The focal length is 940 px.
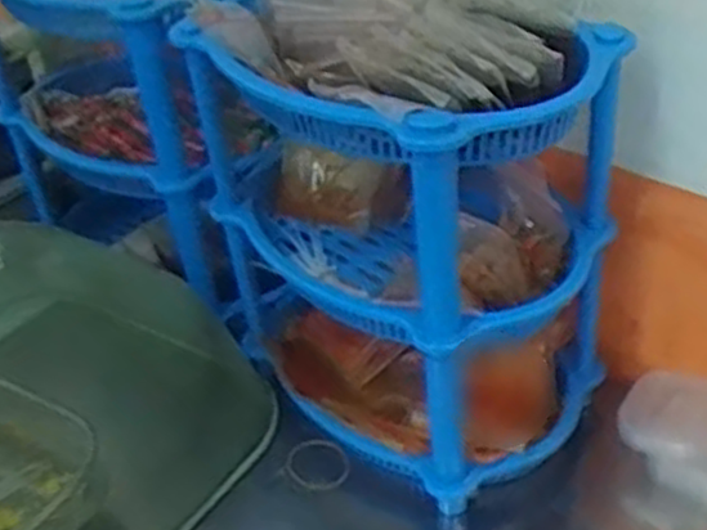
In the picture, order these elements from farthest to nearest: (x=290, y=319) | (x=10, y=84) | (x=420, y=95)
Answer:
1. (x=10, y=84)
2. (x=290, y=319)
3. (x=420, y=95)

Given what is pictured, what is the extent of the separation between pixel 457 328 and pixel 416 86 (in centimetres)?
15.8

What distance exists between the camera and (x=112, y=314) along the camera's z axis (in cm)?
90.7

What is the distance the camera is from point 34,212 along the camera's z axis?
98.2 cm

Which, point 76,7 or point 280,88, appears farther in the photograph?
point 76,7

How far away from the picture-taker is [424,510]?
0.737 meters

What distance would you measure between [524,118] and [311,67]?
0.476 feet

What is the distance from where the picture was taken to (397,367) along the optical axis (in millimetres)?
783

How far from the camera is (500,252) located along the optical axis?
2.090 ft

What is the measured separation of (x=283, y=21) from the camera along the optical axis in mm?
556

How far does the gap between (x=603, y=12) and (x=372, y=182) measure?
21.3 cm

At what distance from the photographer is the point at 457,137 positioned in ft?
1.615

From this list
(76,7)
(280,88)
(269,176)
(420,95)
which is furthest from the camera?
(269,176)

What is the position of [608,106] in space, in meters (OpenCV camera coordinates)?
(0.160, -0.100, 0.586)

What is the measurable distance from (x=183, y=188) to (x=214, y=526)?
0.264m

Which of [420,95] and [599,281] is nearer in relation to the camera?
[420,95]

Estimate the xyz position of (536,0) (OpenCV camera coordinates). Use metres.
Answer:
(0.108, -0.155, 0.553)

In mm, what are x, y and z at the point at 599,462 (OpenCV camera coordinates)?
(199, 160, 749)

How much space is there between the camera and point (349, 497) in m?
0.726

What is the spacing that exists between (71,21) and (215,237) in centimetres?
18.9

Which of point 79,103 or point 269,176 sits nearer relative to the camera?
point 269,176

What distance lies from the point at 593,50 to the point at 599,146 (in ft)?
0.231

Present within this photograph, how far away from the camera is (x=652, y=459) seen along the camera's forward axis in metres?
0.670
